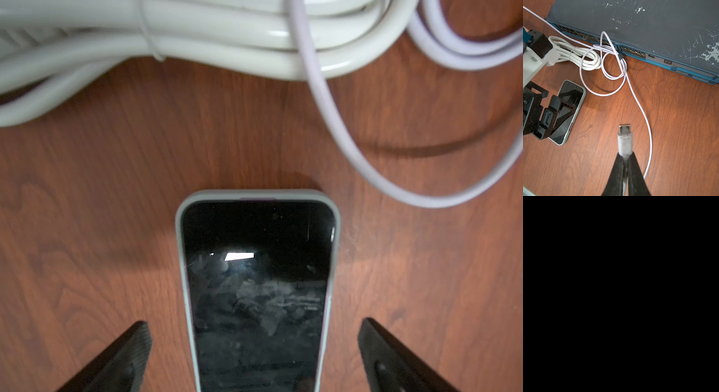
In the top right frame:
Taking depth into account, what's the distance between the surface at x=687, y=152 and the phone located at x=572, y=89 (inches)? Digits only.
11.8
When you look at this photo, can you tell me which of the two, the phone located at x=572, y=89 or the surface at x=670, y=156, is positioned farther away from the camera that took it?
phone located at x=572, y=89
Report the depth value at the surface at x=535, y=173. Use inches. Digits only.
12.1
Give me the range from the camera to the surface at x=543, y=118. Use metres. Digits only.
0.190
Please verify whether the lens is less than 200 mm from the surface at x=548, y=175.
Nope.
